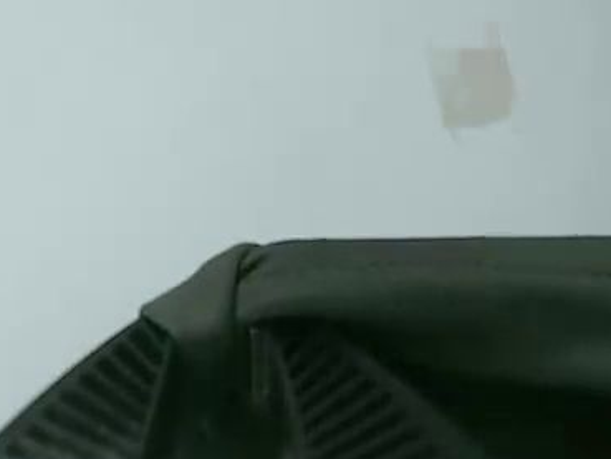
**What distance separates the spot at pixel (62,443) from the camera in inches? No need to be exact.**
4 inches.

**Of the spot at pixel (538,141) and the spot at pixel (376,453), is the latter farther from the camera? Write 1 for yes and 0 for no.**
0

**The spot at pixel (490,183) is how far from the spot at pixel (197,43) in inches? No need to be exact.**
10 inches.

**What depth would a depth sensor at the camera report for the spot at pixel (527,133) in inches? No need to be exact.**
22 inches.

